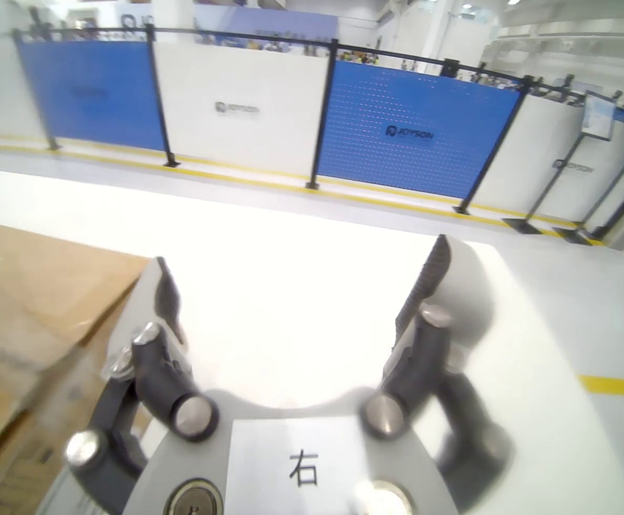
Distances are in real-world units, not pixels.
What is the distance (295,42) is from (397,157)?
4.080 ft

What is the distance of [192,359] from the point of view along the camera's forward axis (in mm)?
330

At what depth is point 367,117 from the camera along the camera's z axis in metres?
2.071

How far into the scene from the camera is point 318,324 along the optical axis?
1.309 feet

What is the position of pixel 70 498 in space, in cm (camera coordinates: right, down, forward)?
(-23.0, 23.3, 20.7)

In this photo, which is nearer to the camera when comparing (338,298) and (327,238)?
(338,298)

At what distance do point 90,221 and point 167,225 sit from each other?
0.533ft

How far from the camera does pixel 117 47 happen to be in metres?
1.842

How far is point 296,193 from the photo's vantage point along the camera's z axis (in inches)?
91.68

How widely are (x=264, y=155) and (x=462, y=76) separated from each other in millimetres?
1756

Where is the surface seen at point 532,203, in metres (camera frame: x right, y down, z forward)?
(2.096, -0.506, 2.398)

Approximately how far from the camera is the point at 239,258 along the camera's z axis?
18.75 inches

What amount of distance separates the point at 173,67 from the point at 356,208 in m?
1.980

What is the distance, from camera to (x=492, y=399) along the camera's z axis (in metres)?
0.351

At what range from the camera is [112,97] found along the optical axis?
210.7 centimetres

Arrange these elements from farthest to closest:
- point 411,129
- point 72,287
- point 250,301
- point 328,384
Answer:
point 411,129, point 250,301, point 328,384, point 72,287

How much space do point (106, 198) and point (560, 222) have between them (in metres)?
3.541

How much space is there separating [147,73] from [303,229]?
8.246ft

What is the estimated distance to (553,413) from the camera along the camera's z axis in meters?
0.345

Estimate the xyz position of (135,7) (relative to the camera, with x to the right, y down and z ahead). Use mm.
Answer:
(-1964, -2804, 2383)

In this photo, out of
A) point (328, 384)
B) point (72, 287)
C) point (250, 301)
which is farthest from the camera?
point (250, 301)

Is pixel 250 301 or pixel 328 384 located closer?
pixel 328 384

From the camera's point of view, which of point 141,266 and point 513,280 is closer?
point 141,266
